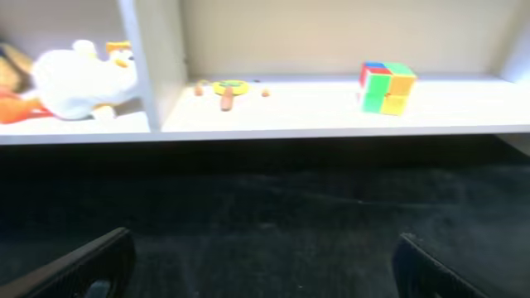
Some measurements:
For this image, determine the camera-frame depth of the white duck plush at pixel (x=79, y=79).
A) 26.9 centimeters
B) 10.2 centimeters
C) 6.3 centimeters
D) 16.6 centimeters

A) 26.9 centimeters

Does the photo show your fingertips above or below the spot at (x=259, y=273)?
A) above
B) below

A) above

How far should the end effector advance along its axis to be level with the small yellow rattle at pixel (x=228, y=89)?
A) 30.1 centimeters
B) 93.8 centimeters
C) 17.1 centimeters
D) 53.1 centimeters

A) 30.1 centimeters

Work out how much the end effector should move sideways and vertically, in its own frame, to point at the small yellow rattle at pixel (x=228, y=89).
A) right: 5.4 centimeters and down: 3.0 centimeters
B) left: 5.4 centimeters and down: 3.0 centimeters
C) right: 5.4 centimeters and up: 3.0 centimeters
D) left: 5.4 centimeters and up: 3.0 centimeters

B) left: 5.4 centimeters and down: 3.0 centimeters

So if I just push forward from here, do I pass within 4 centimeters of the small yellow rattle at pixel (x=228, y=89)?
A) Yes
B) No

B) No

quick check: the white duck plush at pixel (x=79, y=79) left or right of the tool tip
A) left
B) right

A) left

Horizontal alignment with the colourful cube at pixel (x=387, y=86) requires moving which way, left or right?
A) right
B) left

A) right

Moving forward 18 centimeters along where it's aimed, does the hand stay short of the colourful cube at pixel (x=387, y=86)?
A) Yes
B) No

A) Yes

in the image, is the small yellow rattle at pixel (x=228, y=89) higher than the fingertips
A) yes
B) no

A) yes

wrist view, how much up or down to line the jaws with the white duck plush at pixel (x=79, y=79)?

up: 1.0 centimeters

